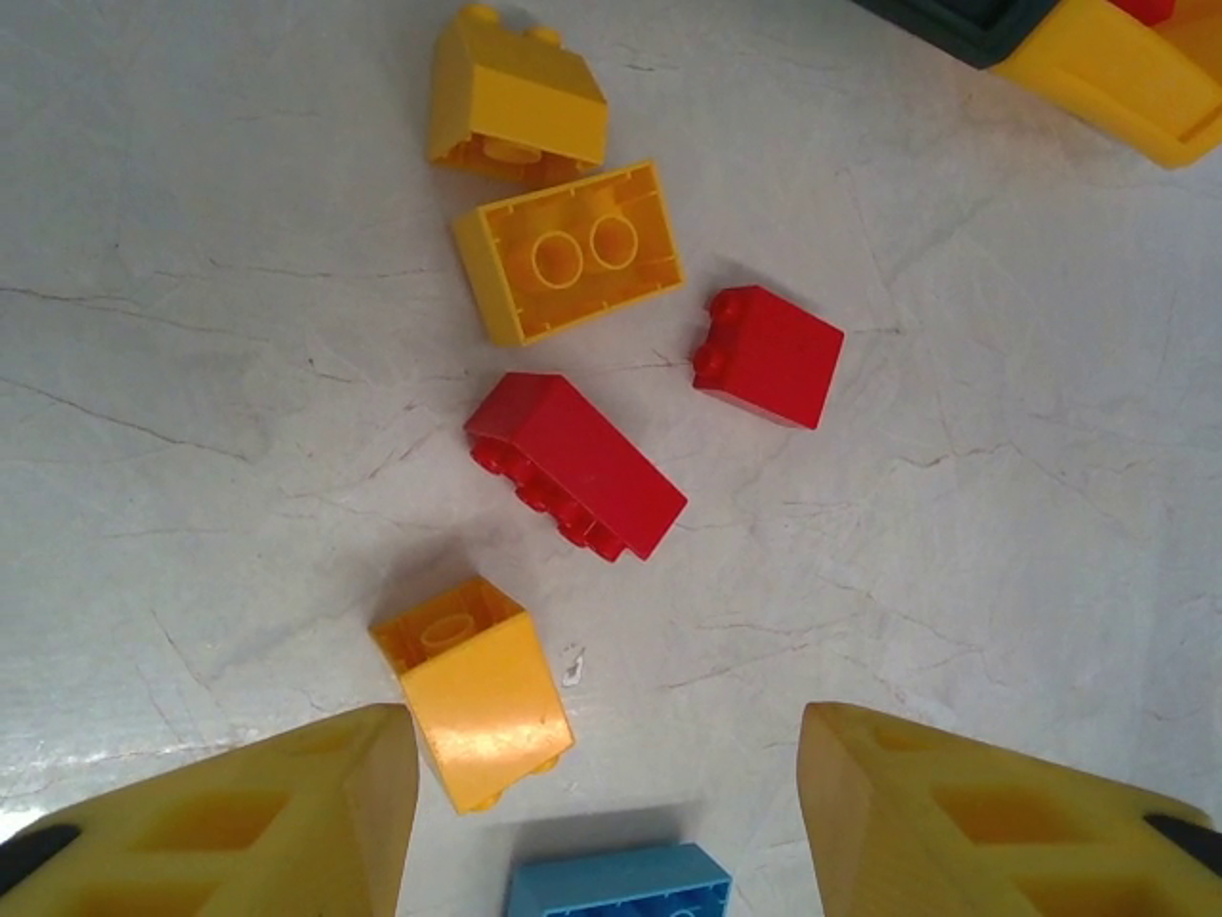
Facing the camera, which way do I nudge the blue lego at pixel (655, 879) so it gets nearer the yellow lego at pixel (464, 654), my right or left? Right.
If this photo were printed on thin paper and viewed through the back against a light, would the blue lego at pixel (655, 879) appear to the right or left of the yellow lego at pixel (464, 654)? Left.
